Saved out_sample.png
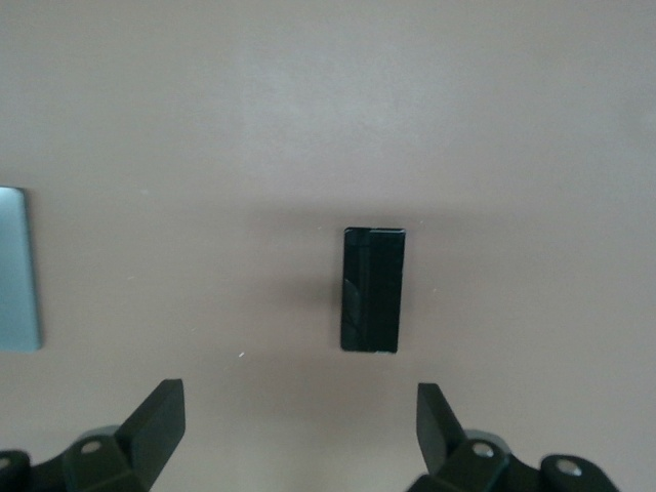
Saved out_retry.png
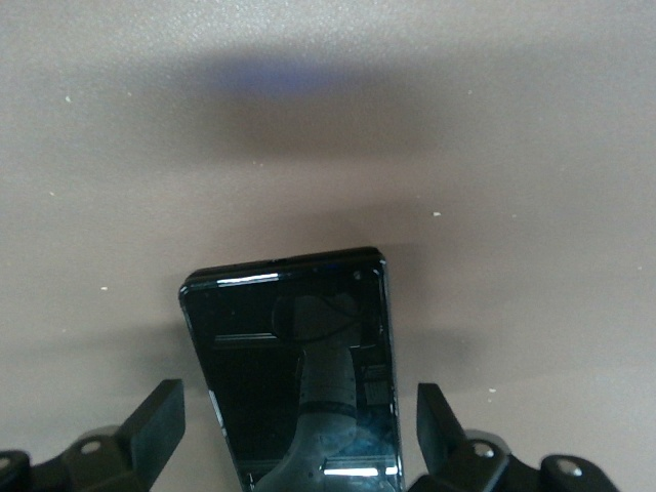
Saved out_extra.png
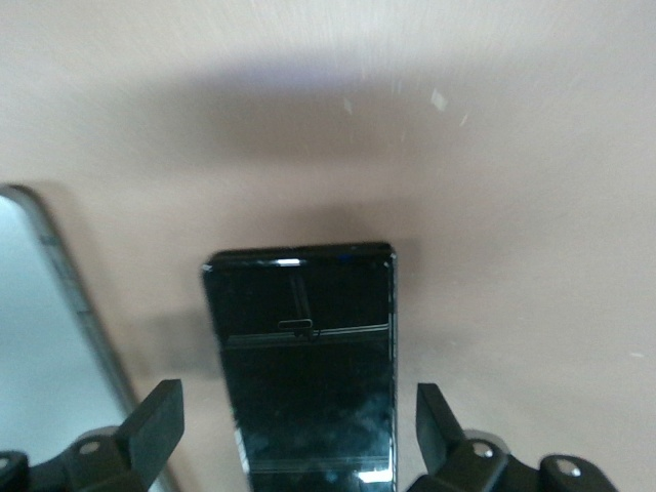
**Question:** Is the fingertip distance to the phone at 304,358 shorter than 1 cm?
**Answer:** No

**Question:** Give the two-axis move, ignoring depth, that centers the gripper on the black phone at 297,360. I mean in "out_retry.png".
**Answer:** Left by 0.1 cm, then up by 2.1 cm

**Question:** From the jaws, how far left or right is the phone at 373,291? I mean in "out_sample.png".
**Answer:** Right by 6.5 cm

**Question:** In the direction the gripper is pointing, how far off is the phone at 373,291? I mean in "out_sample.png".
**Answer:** About 30.9 cm

